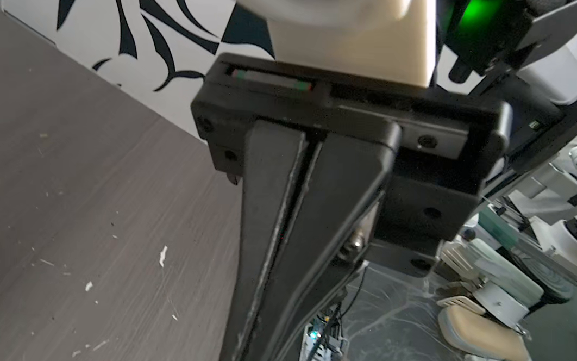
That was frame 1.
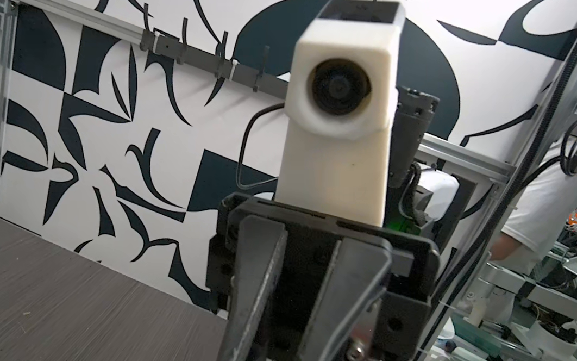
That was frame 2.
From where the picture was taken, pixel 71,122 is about 74.6 cm away.
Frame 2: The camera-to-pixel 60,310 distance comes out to 55.5 cm.
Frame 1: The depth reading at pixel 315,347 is 50.4 cm.
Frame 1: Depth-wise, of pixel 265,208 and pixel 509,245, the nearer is pixel 265,208.
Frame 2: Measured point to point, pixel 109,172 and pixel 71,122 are 12.8 cm apart.
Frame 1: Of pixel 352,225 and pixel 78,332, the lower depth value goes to pixel 352,225.
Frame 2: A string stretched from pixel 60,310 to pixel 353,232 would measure 60.4 cm.
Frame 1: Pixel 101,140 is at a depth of 58.3 cm.
